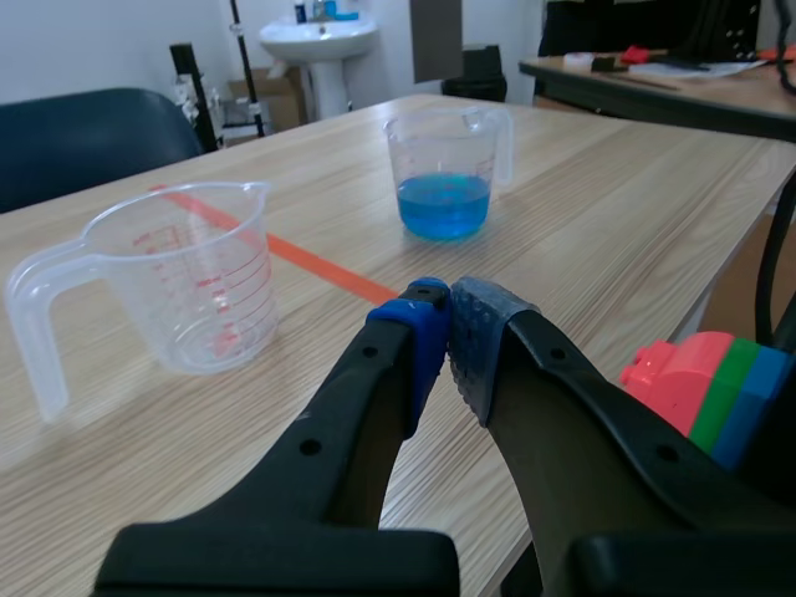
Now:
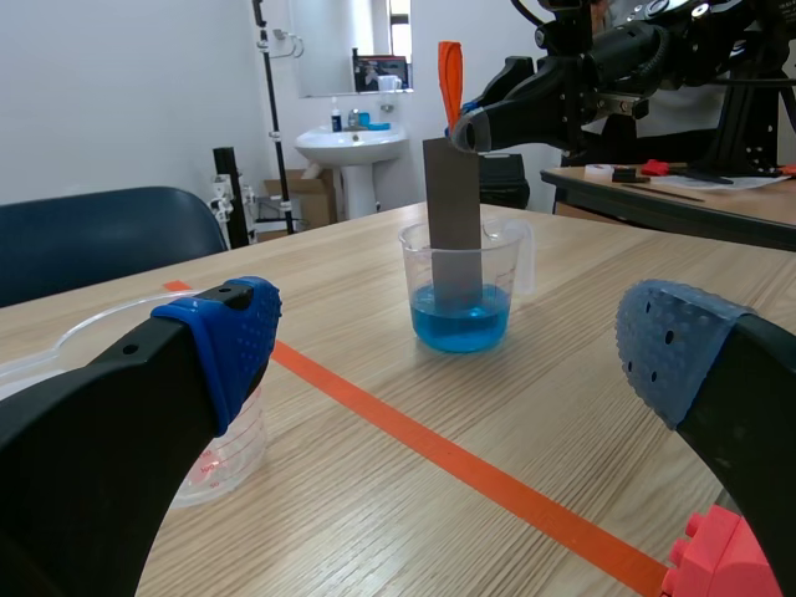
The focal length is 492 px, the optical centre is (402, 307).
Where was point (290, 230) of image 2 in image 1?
[261, 134]
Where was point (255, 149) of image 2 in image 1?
[214, 47]
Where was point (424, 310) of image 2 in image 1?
[411, 199]
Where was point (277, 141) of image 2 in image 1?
[240, 35]
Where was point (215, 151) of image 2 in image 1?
[172, 48]
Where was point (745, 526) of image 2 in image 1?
[678, 351]
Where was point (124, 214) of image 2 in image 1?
[94, 119]
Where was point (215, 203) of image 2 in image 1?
[180, 107]
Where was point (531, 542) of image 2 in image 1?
hidden
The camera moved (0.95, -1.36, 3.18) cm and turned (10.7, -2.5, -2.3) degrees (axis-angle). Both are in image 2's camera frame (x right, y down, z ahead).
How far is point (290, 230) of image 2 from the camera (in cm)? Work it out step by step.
In image 1: (261, 134)
Lens distortion: small
Without the rotation = (261, 134) rotated by (-10.7, 2.5, 2.3) degrees = (295, 229)
Disparity in x = 295 - 290 = 5 px, too small to triangulate
Estimated depth: about 192.3 cm
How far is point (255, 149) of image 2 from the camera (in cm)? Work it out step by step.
In image 1: (214, 47)
Lens distortion: small
Without the rotation = (214, 47) rotated by (-10.7, 2.5, 2.3) degrees = (259, 152)
Disparity in x = 259 - 255 = 4 px, too small to triangulate
Estimated depth: about 232.3 cm
